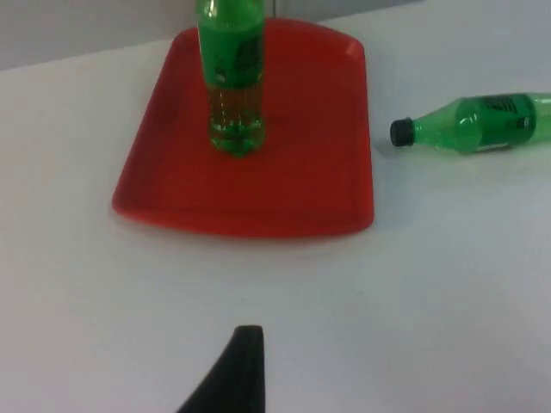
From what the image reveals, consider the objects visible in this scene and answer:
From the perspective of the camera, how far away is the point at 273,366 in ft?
1.36

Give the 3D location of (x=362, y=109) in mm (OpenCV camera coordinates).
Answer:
(99, -126, 626)

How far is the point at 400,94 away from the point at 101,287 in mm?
426

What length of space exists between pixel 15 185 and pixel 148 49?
0.28m

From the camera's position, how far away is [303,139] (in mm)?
595

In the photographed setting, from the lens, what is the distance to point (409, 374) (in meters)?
0.41

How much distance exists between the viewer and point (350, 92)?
0.65 metres

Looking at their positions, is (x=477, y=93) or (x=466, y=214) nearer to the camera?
(x=466, y=214)

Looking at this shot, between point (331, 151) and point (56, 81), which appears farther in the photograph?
point (56, 81)

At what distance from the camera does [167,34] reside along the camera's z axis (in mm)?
729

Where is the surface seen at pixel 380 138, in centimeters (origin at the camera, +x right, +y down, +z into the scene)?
(11.6, -8.9, 60.4)

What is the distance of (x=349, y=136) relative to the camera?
0.60m

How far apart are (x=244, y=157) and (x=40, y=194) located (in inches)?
8.23

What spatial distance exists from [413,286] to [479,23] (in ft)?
1.65

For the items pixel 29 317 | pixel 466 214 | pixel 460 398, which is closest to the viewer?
pixel 460 398

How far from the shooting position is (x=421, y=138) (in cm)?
56.1

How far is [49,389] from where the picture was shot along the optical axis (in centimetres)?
39.9

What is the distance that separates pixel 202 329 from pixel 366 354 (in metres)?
0.13

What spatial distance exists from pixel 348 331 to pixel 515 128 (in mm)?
289

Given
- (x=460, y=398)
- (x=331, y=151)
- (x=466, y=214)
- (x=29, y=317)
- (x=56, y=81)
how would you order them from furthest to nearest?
(x=56, y=81) → (x=331, y=151) → (x=466, y=214) → (x=29, y=317) → (x=460, y=398)

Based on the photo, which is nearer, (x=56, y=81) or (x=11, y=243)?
(x=11, y=243)

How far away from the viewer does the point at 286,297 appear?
18.04 inches

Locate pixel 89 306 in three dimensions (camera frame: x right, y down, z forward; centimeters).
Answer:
(-16.0, 7.6, 44.7)
